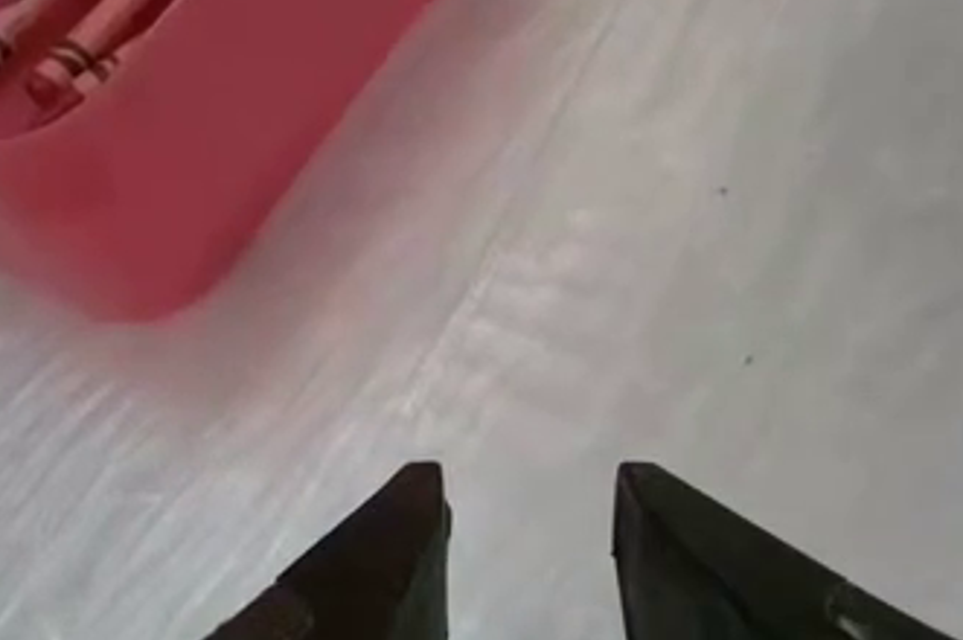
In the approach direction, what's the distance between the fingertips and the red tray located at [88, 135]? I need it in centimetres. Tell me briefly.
About 4 centimeters along the axis.
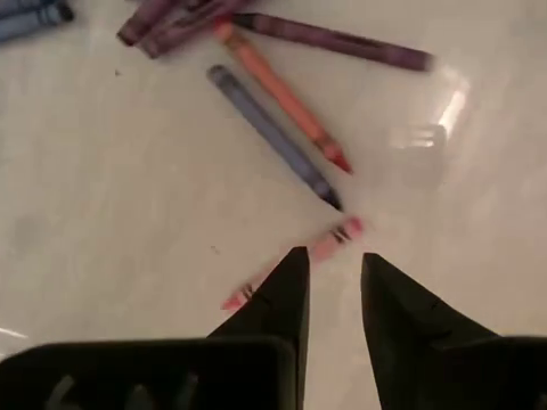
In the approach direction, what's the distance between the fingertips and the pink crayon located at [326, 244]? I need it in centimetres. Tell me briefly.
About 10 centimeters along the axis.
